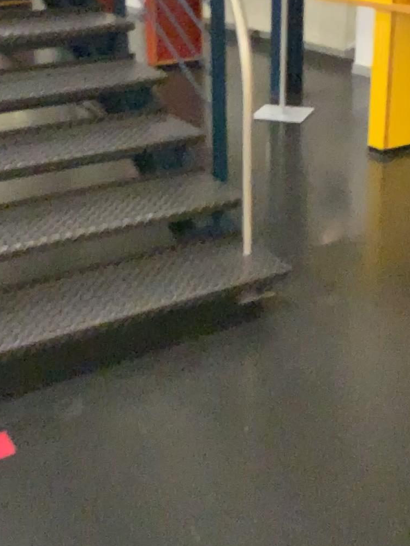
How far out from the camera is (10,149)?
316 centimetres

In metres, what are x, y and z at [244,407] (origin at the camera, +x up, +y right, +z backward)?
(-0.38, 0.11, -2.55)

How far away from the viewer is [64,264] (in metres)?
3.15

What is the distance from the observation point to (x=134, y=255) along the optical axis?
321 centimetres

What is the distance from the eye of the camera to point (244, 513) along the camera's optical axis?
2.15 m

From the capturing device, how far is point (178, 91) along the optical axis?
11.6 feet

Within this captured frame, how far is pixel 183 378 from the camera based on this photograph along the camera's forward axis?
106 inches

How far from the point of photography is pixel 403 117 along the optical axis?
458cm

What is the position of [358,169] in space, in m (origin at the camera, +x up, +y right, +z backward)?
(0.52, 0.78, -4.39)

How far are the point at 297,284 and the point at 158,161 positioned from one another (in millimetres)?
816

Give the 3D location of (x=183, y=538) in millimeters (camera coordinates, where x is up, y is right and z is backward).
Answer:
(-598, -51, -2081)

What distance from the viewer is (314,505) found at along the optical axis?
2.17m

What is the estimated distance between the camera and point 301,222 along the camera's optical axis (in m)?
3.73
